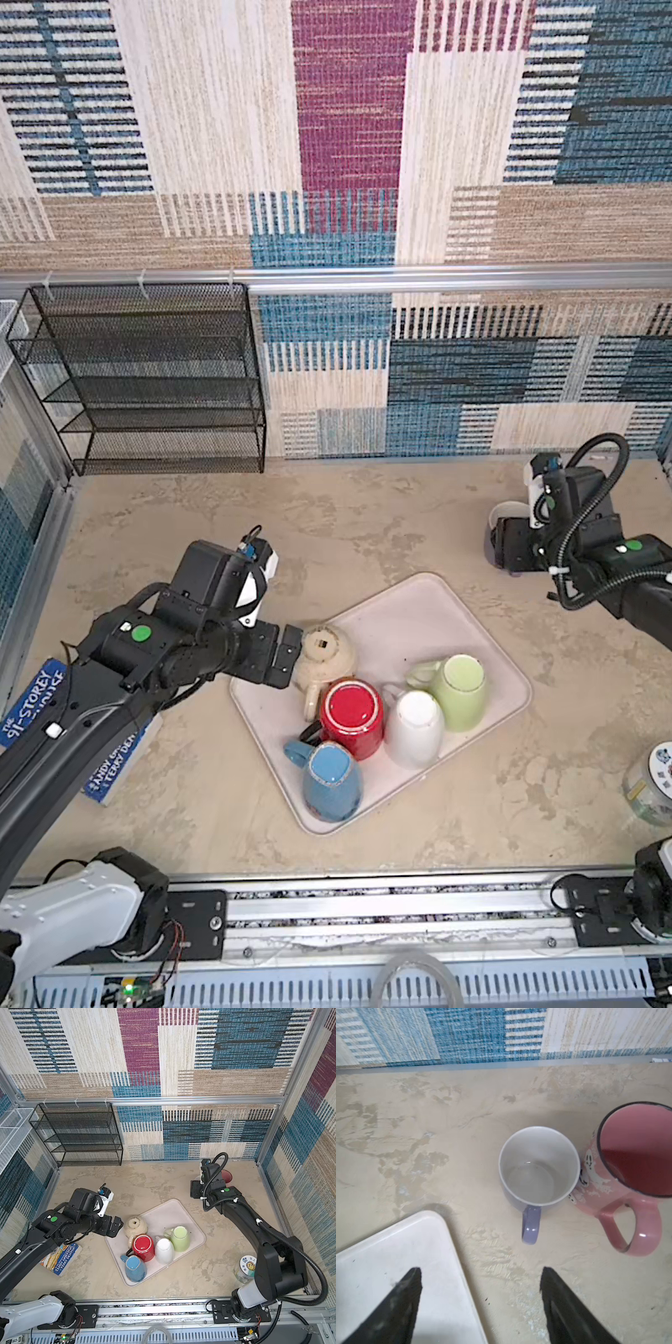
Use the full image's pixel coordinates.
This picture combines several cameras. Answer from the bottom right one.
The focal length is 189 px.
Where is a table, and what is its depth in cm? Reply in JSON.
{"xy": [361, 1139], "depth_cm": 35.8}
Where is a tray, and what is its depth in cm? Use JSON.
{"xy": [395, 1255], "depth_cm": 27.7}
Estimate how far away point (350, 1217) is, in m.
0.309
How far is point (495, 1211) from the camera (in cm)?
28.1
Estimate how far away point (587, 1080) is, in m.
0.332
